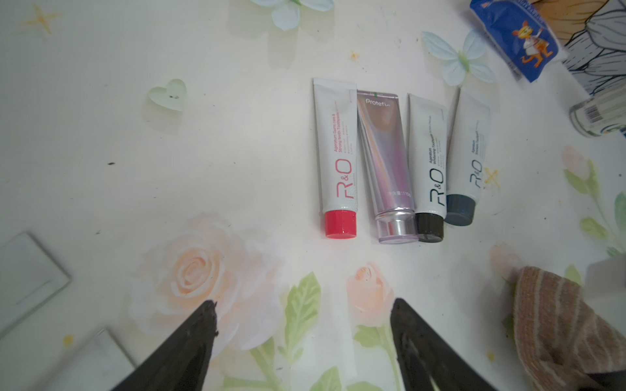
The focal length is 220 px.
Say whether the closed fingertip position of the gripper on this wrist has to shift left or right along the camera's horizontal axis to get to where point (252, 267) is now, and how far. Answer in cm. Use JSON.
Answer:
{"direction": "left", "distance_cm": 4.8}

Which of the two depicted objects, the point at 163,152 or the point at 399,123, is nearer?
the point at 163,152

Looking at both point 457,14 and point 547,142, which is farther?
point 457,14

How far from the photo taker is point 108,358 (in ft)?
0.51

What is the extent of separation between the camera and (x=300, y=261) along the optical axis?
193mm

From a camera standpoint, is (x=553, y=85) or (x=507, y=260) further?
(x=553, y=85)

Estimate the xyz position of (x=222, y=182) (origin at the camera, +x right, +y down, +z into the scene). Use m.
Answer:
(-0.078, -0.007, 0.197)

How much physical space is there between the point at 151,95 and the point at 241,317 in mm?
207

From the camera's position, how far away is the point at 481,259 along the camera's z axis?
22.7cm

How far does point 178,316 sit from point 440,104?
1.095ft

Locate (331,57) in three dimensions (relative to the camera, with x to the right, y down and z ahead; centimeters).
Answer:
(2.6, -14.6, 25.5)

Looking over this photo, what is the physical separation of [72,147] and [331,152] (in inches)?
8.90

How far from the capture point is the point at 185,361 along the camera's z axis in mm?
71

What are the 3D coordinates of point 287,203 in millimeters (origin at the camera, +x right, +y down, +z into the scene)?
(-20, 11, 204)

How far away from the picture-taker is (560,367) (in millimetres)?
180

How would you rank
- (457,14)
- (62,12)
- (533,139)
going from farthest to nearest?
(457,14) → (533,139) → (62,12)

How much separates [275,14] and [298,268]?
0.27 metres

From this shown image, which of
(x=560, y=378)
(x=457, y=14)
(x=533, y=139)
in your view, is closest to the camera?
(x=560, y=378)

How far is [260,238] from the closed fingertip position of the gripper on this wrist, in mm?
106

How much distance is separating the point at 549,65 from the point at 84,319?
603mm

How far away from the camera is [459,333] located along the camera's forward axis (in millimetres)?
204

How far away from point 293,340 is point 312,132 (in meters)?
0.18

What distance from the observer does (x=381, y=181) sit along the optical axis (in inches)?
8.47

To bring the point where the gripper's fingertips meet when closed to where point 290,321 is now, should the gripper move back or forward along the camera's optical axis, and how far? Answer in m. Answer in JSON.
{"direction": "forward", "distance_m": 0.085}

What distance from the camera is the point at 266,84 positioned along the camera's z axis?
0.752 ft

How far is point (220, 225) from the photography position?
0.615 feet

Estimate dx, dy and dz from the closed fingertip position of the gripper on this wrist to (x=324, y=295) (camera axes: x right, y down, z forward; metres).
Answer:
(0.013, 0.034, 0.095)
